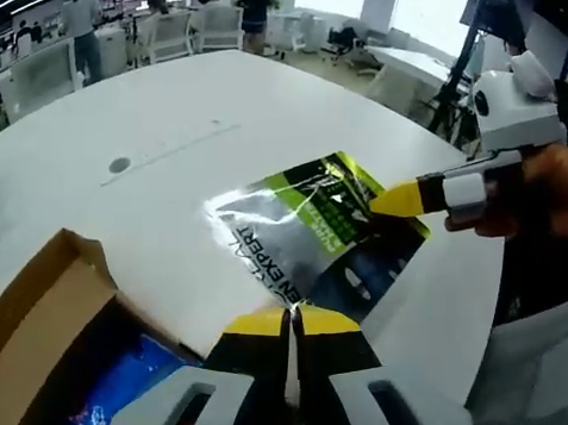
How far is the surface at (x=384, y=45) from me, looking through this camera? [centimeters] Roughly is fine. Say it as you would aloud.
Three hundred eighty-two centimetres.
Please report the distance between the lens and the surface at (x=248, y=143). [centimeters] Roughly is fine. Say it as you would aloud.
Forty-four centimetres.
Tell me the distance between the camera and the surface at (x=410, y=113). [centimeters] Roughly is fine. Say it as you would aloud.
Two hundred twenty-five centimetres.
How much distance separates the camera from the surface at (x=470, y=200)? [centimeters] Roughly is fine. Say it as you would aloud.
Thirteen centimetres.
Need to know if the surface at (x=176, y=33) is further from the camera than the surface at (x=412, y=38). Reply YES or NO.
NO.
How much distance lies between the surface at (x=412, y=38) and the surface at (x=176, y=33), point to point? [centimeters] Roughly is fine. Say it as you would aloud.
Four hundred seventeen centimetres.
